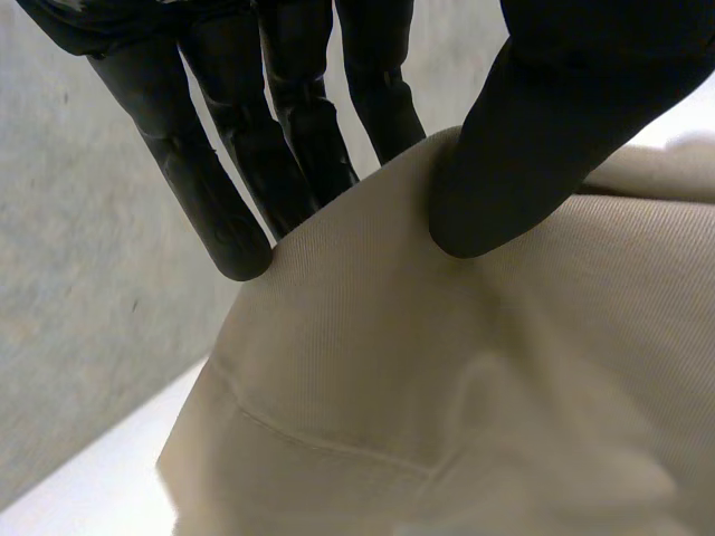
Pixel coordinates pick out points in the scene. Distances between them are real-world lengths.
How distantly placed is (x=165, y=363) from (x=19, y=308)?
155 mm

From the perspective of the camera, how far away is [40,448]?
457 millimetres

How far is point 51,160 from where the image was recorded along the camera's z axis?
0.45 m

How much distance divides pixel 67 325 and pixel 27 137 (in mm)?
195

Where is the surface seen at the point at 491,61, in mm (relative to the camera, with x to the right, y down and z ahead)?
(224, -355, 735)

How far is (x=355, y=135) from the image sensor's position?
2.032ft

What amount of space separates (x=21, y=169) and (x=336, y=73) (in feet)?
1.27

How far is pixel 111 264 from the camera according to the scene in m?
0.48

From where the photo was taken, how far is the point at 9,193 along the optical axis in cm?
43.1

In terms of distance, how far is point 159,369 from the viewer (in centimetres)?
50.9

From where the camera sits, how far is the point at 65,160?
1.481ft

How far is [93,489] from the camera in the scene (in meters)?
0.37

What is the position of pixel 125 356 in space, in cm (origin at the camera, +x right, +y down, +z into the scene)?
(-26.3, 9.6, 49.2)

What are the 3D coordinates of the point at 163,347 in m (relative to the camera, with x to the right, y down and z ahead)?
(-0.228, 0.089, 0.511)

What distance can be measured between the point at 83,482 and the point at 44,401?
0.379 ft

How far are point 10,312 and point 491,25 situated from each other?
0.79 metres

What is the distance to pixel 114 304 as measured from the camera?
48.3 centimetres

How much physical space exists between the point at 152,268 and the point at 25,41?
9.90 inches
